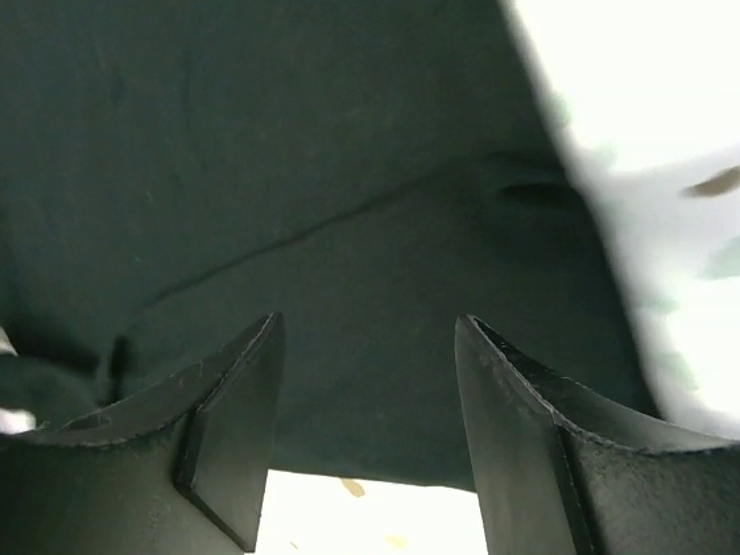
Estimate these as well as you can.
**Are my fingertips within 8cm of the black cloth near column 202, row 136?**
no

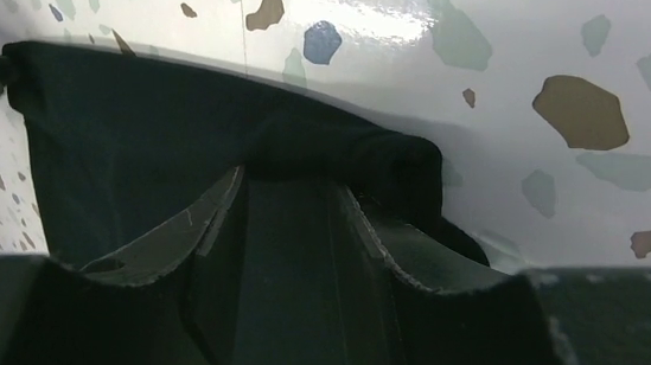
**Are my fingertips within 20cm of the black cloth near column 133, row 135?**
yes

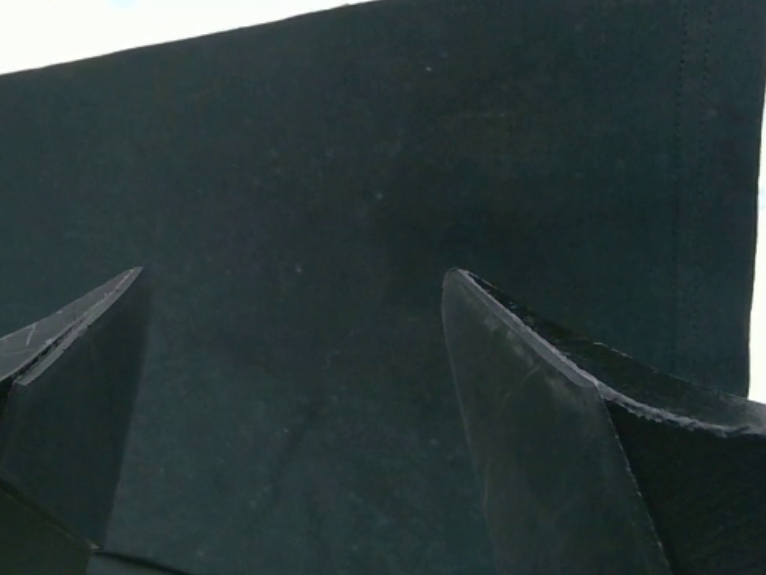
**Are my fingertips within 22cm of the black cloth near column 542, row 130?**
yes

